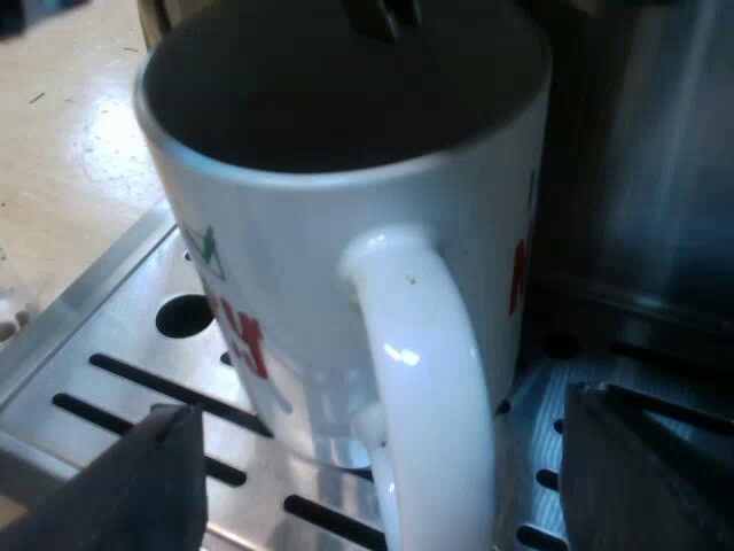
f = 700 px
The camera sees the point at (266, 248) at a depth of 12.3 cm.
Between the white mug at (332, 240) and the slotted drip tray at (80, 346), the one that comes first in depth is the white mug.
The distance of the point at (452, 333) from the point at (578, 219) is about 10.4 cm.
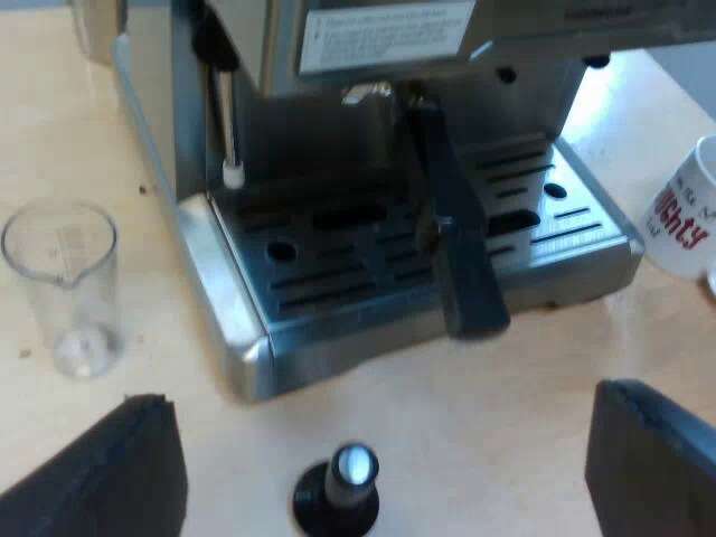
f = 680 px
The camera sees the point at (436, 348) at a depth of 47.3 cm.
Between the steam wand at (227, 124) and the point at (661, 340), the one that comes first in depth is the steam wand at (227, 124).
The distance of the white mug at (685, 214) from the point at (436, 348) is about 22.6 cm.
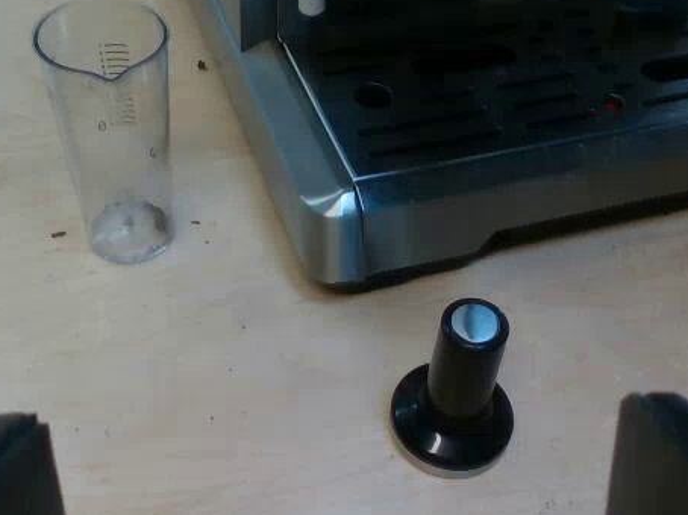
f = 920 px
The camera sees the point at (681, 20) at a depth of 24.9 cm.
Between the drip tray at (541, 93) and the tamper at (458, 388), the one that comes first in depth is the tamper.
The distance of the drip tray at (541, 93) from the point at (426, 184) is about 8.8 cm.
